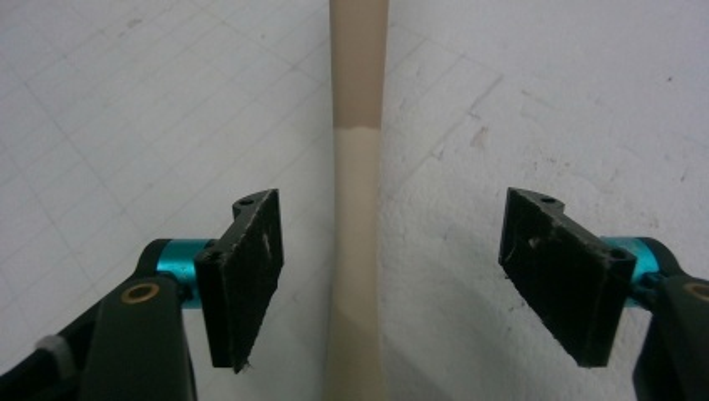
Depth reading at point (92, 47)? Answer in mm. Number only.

199

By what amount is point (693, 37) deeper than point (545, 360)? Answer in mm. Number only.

43

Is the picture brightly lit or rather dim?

Rather dim

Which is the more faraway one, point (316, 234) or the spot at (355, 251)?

point (316, 234)

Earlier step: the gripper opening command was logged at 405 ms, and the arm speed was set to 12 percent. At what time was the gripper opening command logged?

The gripper opening command was logged at 405 ms.

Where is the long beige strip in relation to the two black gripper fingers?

Between them

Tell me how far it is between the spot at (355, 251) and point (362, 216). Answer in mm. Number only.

17

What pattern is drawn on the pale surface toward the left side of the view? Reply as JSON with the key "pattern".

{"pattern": "grid of thin lines"}

